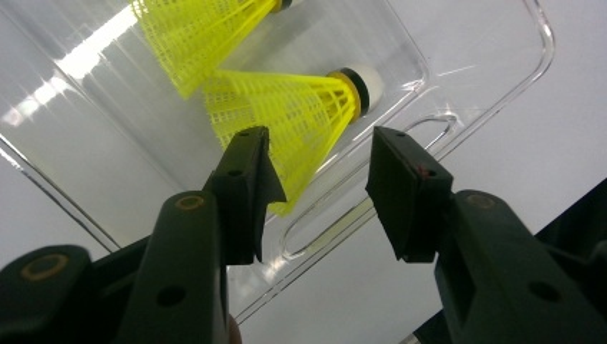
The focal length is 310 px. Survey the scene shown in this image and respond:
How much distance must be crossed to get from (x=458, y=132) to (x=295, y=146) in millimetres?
112

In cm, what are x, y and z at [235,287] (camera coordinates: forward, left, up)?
(18.7, 4.1, -6.9)

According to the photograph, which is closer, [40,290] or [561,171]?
[40,290]

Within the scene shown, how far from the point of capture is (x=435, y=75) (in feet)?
0.588

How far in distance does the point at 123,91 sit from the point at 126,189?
0.052 m

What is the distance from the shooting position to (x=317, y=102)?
134 mm

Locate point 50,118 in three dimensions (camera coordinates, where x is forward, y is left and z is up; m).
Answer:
(0.154, 0.127, 0.027)

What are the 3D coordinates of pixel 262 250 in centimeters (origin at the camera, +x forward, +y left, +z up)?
(18.5, 2.5, -4.6)

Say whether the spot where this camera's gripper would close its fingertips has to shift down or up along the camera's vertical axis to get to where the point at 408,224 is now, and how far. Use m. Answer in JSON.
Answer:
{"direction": "down", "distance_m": 0.019}

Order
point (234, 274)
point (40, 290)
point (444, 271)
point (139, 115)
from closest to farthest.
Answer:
point (40, 290) < point (444, 271) < point (139, 115) < point (234, 274)

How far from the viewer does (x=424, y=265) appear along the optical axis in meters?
0.204

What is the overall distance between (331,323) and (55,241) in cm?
16.8

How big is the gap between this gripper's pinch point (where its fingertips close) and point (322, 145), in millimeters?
32

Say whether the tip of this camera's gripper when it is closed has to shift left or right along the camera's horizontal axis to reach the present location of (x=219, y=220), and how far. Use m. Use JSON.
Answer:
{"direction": "left", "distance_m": 0.025}

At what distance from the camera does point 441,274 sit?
78 millimetres

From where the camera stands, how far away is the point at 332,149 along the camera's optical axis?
179 millimetres

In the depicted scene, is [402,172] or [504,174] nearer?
[402,172]

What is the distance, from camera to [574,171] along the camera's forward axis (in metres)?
0.206

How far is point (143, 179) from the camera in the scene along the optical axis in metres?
0.167

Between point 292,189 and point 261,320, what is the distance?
0.102m

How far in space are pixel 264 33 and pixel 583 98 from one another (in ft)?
0.666

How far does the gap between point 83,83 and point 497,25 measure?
0.745 ft

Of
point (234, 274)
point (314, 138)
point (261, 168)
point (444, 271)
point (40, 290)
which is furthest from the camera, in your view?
point (234, 274)

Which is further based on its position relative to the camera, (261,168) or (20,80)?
(20,80)

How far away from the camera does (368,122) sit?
17.9 cm

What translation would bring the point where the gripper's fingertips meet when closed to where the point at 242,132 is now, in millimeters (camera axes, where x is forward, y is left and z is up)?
(0, 26, 9)

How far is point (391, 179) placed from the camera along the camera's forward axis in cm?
9.4
